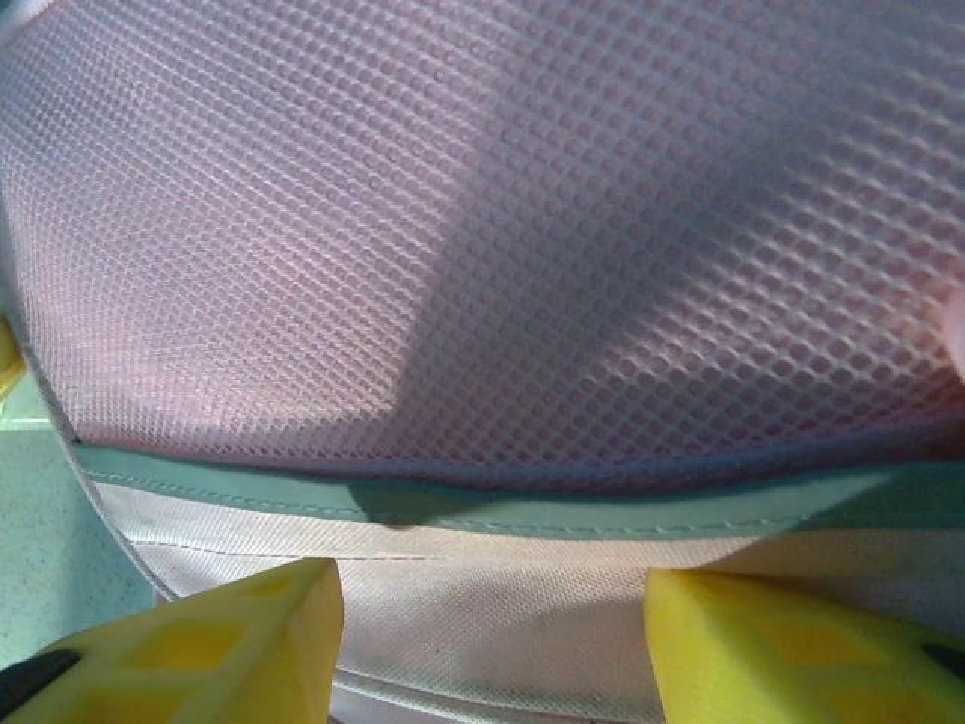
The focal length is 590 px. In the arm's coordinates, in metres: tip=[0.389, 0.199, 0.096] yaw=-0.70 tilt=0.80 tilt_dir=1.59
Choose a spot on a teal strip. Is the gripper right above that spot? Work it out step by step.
Teal strip: at (906, 496)
Where the gripper would land: (493, 587)
Error right in the picture ≈ 0.055 m
Error up in the picture ≈ 0.017 m
Picture right, in the arm's axes = (cos(yaw), sin(yaw)) = (cos(-0.70), sin(-0.70)) = (0.765, -0.644)
Picture up, in the arm's axes = (-sin(yaw), cos(yaw)) = (0.644, 0.765)
Move = error right × picture right + error up × picture up = 0.055 × (0.765, -0.644) + 0.017 × (0.644, 0.765) = (0.053, -0.022) m
New position = tip + move = (0.389, 0.199) + (0.053, -0.022) = (0.442, 0.177) m
Distance to move = √(0.053² + (-0.022)²) = 0.057 m
Lined up (within 0.02 m)? 0.057 ≥ 0.02, so no
